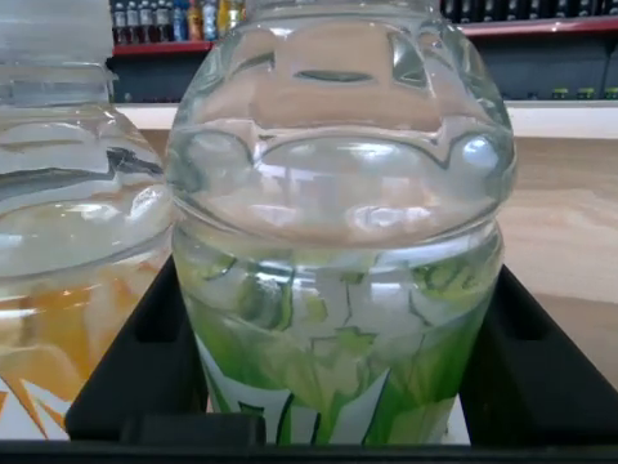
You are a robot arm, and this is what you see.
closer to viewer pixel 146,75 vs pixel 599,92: Pixel 599,92.
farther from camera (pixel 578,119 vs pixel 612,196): Pixel 612,196.
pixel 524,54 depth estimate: 1.77 m.
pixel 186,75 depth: 2.03 m.
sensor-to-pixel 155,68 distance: 2.06 m.
